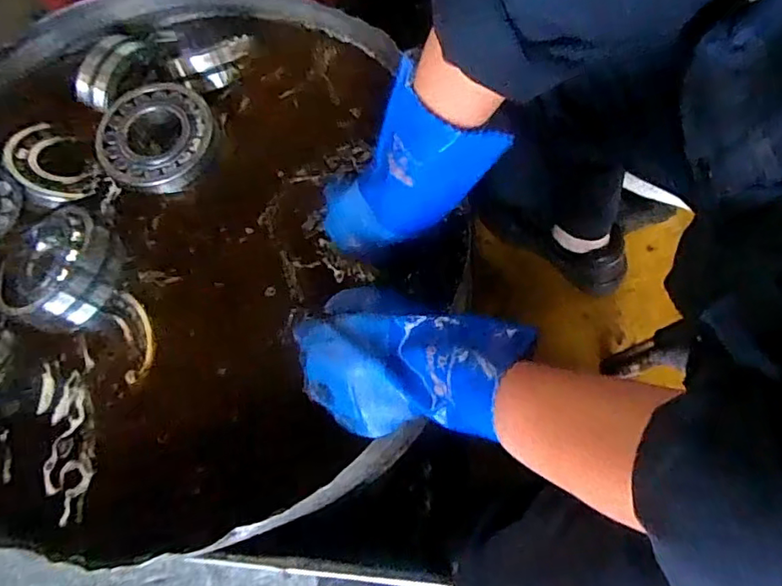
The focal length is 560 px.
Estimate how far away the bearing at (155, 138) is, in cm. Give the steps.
Edge pixels: (94, 138), (215, 138)
Actual size ≈ 12.4 cm
Size in pixels = 215 - 94 = 121 px
Depth = focal length · actual size / size in pixels = 560 · 12.4 / 121 = 57.4 cm
